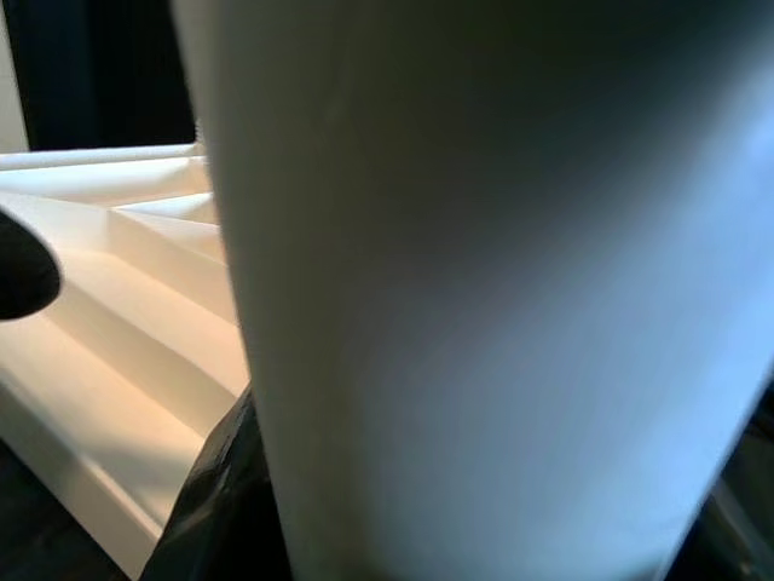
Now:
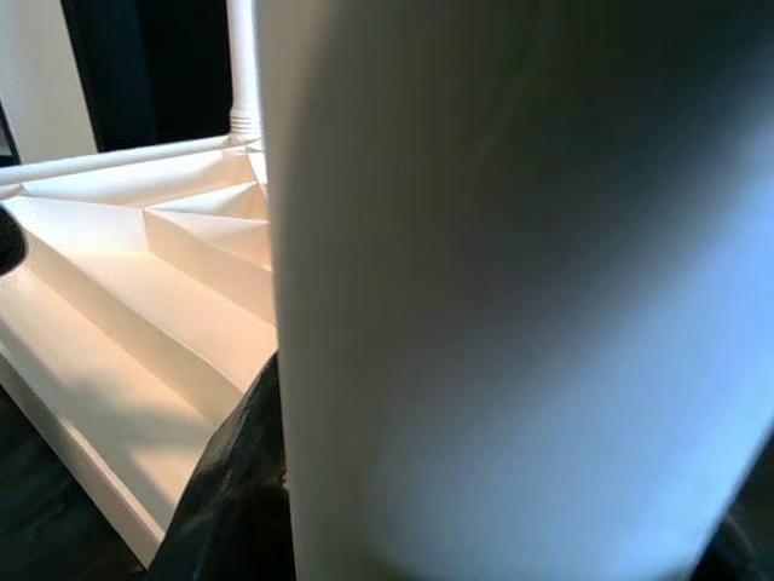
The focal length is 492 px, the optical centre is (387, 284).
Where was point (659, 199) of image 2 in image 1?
out of view
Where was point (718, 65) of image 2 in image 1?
out of view
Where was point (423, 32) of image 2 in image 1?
out of view
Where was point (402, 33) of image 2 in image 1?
out of view
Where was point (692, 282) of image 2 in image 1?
out of view
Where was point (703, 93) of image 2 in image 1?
out of view
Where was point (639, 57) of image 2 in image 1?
out of view
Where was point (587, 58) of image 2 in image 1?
out of view
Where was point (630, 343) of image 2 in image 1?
out of view
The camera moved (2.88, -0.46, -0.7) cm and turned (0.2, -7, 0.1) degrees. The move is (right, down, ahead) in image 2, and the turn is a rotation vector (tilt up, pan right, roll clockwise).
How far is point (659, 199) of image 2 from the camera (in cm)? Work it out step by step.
In image 1: out of view, so can't triangulate
Estimated depth ≈ 4.9 cm
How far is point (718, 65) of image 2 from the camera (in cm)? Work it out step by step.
In image 1: out of view, so can't triangulate
Estimated depth ≈ 4.4 cm
